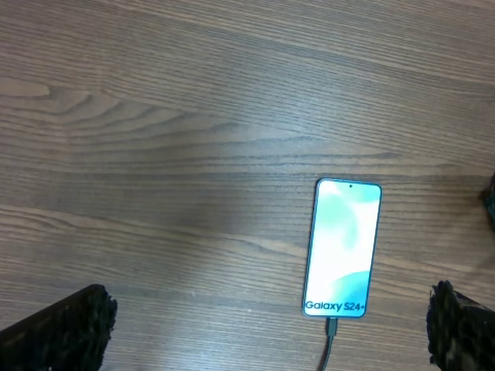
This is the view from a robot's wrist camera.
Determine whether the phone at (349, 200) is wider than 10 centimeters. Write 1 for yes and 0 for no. 0
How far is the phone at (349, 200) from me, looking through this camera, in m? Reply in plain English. The camera is separated from the phone at (349, 200) by 0.374 meters.
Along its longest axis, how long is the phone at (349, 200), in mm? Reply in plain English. Taking its longest dimension, the phone at (349, 200) measures about 158 millimeters.
